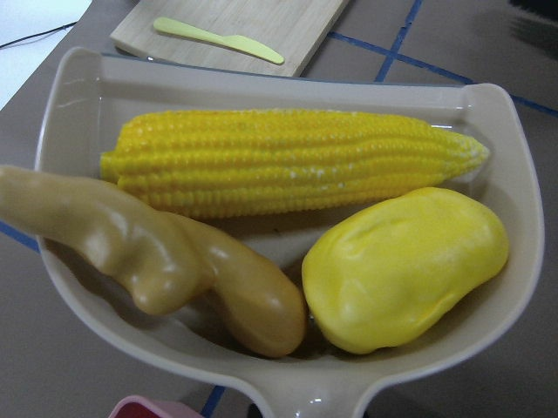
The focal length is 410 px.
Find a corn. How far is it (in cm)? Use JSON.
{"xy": [193, 163], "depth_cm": 16.7}
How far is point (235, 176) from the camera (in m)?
0.172
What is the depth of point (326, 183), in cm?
18.2
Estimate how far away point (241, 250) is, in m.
0.163
